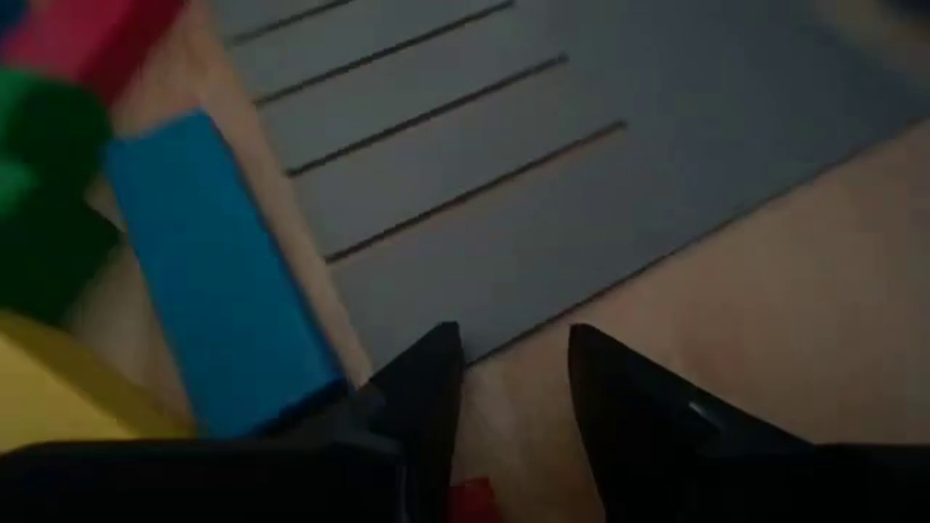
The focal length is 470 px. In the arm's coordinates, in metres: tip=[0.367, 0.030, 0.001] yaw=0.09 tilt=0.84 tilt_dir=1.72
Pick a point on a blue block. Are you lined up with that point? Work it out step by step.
Blue block: at (218, 276)
Spot straight below the gripper: (513, 355)
Gap right in the image ≈ -0.072 m
Gap up in the image ≈ 0.016 m
Image right, in the arm's axes = (cos(yaw), sin(yaw)) = (cos(0.09), sin(0.09)) = (0.996, 0.090)
Image up, in the arm's axes = (-sin(yaw), cos(yaw)) = (-0.090, 0.996)
Move = gap right × image right + gap up × image up = -0.072 × (0.996, 0.090) + 0.016 × (-0.090, 0.996) = (-0.073, 0.009) m
Goal = tip + move = (0.367, 0.030) + (-0.073, 0.009) = (0.294, 0.039) m
Length of the move = √((-0.073)² + 0.009²) = 0.074 m
Lined up (within 0.02 m)? 0.074 ≥ 0.02, so no
